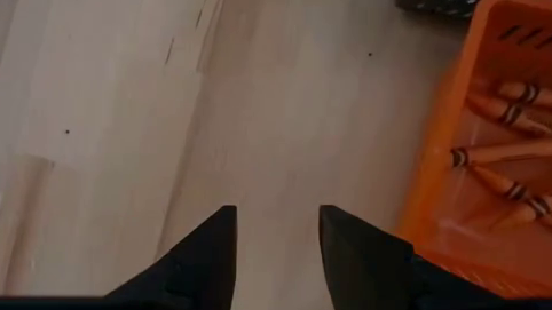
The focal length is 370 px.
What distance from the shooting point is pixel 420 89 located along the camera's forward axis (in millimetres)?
187

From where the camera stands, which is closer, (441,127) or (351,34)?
(441,127)

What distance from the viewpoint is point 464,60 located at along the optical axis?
130 mm

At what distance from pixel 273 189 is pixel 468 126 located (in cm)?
9.9

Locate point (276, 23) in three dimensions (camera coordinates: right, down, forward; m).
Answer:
(0.000, -0.067, 0.190)

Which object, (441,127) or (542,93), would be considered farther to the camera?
(542,93)

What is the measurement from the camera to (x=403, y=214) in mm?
186

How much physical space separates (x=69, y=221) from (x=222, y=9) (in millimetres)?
139

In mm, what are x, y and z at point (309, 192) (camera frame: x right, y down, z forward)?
(17, 19, 188)

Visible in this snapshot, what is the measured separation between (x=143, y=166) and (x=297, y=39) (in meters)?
0.10

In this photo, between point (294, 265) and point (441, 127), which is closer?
point (441, 127)

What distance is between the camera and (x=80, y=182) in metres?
0.19

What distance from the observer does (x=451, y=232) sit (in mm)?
184

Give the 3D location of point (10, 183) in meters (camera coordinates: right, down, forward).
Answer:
(-0.146, 0.016, 0.193)

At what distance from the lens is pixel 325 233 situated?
98 millimetres

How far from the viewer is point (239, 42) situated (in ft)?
0.62

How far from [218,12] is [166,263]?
6.13 inches

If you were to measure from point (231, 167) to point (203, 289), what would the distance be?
5.20 inches

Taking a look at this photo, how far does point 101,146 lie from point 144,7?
0.08 metres

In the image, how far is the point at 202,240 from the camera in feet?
0.26

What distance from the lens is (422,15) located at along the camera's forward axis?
0.19 metres
